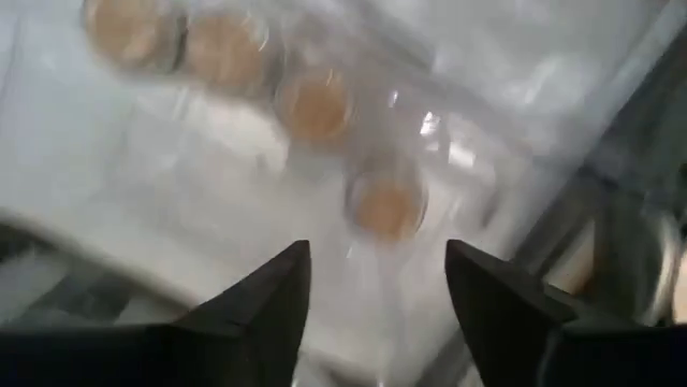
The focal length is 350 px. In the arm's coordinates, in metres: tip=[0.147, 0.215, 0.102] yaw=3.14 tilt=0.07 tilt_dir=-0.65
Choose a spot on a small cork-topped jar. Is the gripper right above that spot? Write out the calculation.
Small cork-topped jar: at (134, 27)
Where the gripper would land: (374, 166)
Gap right in the picture ~ -0.098 m
Gap up in the picture ~ 0.071 m
Picture right, in the arm's axes = (cos(yaw), sin(yaw)) = (cos(3.14), sin(3.14)) = (-1.000, 0.002)
Picture up, in the arm's axes = (-sin(yaw), cos(yaw)) = (-0.002, -1.000)
Move = gap right * picture right + gap up * picture up = -0.098 * (-1.000, 0.002) + 0.071 * (-0.002, -1.000) = (0.098, -0.071) m
New position = tip + move = (0.147, 0.215) + (0.098, -0.071) = (0.245, 0.144) m
Distance to move = sqrt(0.098**2 + (-0.071)**2) = 0.121 m
Lined up (within 0.02 m)? 0.121 >= 0.02, so no
